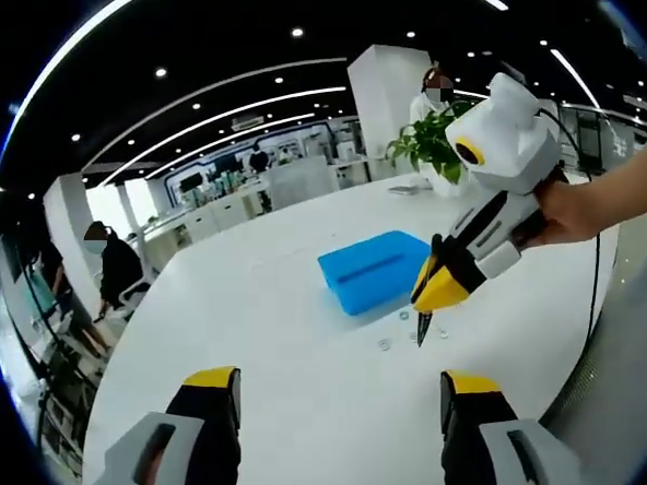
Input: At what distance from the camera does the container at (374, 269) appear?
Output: 16.5 inches
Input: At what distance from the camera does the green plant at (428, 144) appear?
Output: 25.1 inches
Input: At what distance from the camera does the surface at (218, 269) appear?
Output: 25.0 inches
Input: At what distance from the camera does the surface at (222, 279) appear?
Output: 22.2 inches
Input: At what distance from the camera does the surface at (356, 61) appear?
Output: 111.8 inches
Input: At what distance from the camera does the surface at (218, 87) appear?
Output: 114.2 inches
